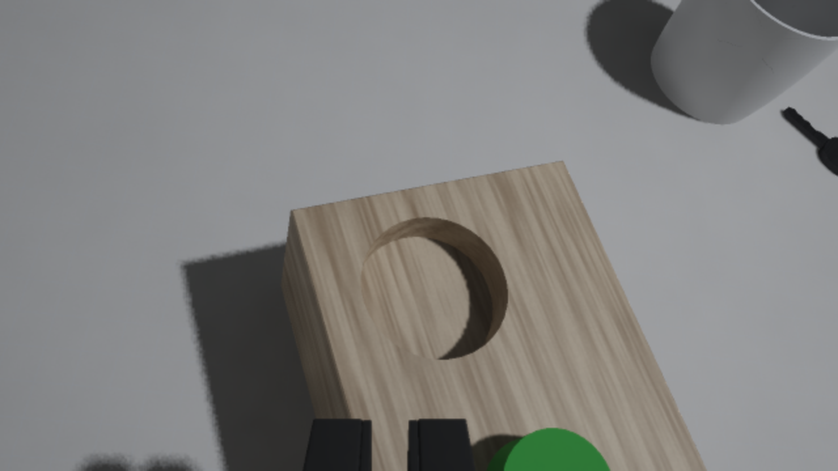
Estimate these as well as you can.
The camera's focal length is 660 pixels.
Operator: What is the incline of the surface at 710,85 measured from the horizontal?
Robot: 85°
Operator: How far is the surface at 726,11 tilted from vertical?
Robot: 1°
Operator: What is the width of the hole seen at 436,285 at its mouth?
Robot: 4.2 cm
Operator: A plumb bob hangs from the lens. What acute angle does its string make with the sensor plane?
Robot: 61°
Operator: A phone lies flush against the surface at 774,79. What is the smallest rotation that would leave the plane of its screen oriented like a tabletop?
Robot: 88°
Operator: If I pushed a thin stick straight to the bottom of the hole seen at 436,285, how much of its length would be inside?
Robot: 1.3 cm
